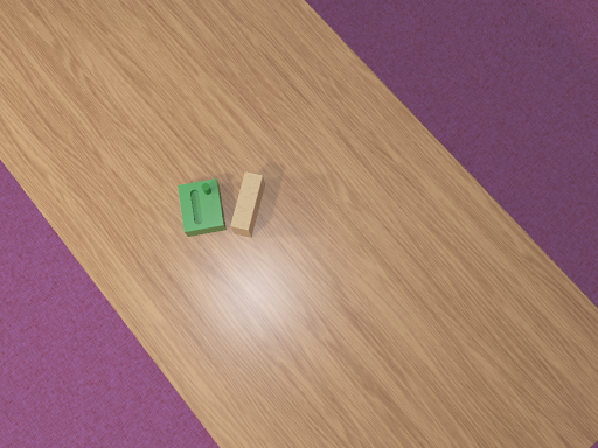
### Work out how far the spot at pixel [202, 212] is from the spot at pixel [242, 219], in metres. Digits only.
0.07

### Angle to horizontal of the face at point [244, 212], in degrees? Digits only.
1

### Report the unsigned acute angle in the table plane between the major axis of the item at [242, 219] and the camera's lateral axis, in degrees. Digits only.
77

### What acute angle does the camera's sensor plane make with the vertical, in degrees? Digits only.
76

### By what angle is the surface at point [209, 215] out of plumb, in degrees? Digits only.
90

